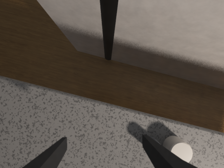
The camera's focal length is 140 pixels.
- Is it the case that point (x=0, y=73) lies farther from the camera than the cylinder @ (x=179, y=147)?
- Yes.
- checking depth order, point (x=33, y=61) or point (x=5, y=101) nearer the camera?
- Point (x=5, y=101).
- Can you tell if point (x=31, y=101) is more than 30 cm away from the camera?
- No.
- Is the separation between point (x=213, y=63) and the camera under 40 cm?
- No.
